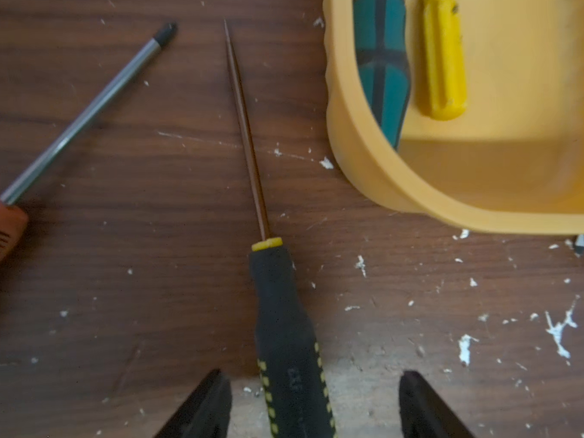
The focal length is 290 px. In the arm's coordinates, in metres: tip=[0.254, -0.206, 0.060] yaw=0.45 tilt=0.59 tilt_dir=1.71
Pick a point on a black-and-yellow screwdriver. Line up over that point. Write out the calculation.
Black-and-yellow screwdriver: at (289, 347)
Spot straight below the gripper: (302, 356)
Error right in the image ~ -0.005 m
Error up in the image ~ 0.004 m
Image right, in the arm's axes = (cos(yaw), sin(yaw)) = (cos(0.45), sin(0.45)) = (0.900, 0.435)
Image up, in the arm's axes = (-sin(yaw), cos(yaw)) = (-0.435, 0.900)
Move = error right * image right + error up * image up = -0.005 * (0.900, 0.435) + 0.004 * (-0.435, 0.900) = (-0.006, 0.001) m
Goal = tip + move = (0.254, -0.206) + (-0.006, 0.001) = (0.248, -0.205) m
Distance to move = sqrt((-0.006)**2 + 0.001**2) = 0.006 m
Lined up already (within 0.02 m)? 0.006 < 0.02, so yes
